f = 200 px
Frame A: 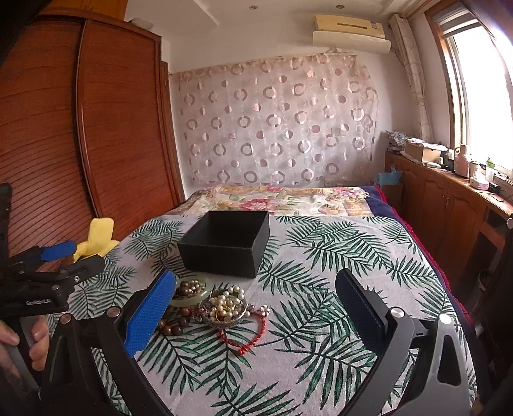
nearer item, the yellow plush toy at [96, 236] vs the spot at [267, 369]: the spot at [267, 369]
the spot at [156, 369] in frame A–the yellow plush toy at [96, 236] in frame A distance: 60.2 cm
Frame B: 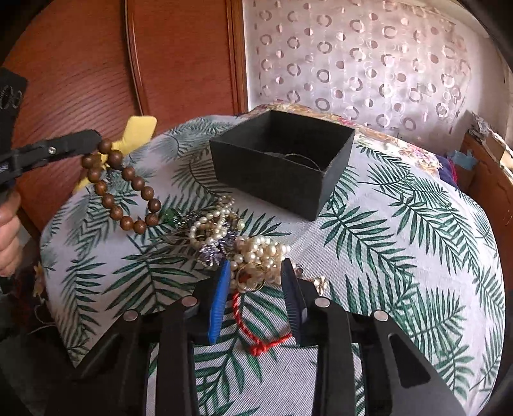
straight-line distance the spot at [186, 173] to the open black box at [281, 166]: 15.0 cm
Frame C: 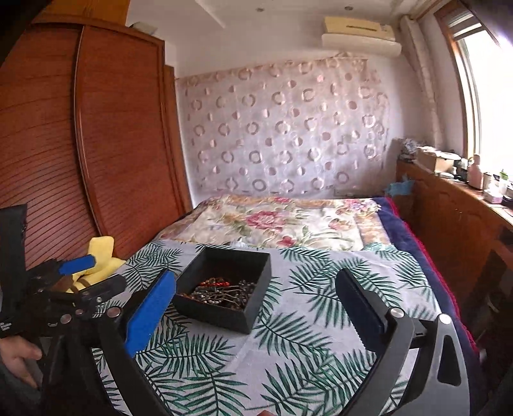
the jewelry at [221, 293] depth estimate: 29.0 cm
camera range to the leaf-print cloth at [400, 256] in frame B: 14.5 cm
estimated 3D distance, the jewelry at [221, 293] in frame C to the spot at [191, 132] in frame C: 227.4 cm
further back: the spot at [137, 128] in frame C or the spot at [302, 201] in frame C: the spot at [302, 201] in frame C
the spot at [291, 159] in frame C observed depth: 202.2 cm
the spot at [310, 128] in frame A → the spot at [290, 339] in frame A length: 209.7 cm
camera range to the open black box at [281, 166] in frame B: 16.1 cm
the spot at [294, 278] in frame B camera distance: 9.8 cm
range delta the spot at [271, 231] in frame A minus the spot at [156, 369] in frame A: 26.4 cm
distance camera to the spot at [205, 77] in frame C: 182.3 cm
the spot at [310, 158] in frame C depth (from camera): 197.3 cm
